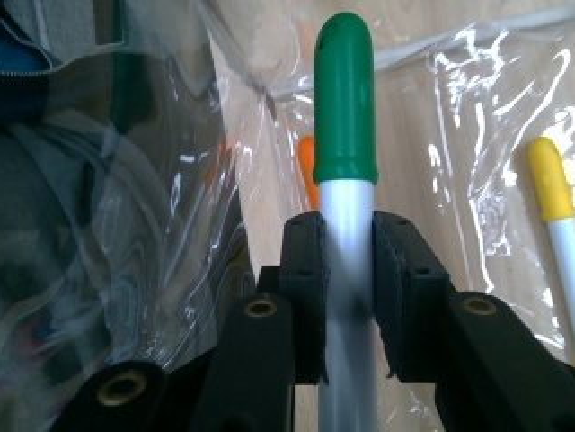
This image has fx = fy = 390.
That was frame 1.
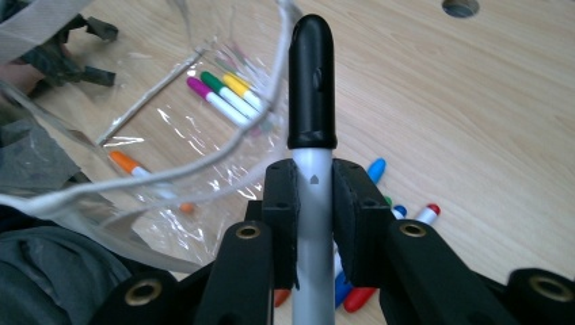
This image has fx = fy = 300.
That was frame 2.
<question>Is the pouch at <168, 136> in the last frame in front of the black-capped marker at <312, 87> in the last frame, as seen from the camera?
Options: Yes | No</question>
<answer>No</answer>
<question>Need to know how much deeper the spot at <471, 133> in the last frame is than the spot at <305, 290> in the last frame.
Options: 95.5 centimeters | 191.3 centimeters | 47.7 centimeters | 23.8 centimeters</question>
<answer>23.8 centimeters</answer>
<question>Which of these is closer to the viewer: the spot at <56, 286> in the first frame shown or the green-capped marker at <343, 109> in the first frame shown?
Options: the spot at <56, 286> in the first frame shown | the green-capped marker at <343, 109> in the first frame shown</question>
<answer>the green-capped marker at <343, 109> in the first frame shown</answer>
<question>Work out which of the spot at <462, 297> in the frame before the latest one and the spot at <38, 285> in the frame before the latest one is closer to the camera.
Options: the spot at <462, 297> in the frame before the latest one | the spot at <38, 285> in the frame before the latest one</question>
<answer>the spot at <462, 297> in the frame before the latest one</answer>
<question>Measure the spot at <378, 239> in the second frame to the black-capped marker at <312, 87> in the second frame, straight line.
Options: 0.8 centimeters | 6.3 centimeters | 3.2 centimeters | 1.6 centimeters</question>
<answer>6.3 centimeters</answer>
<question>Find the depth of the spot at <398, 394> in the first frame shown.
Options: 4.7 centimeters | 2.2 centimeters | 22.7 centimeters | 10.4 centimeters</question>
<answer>22.7 centimeters</answer>
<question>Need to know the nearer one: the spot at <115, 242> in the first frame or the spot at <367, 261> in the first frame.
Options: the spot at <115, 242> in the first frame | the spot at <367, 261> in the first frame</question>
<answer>the spot at <367, 261> in the first frame</answer>
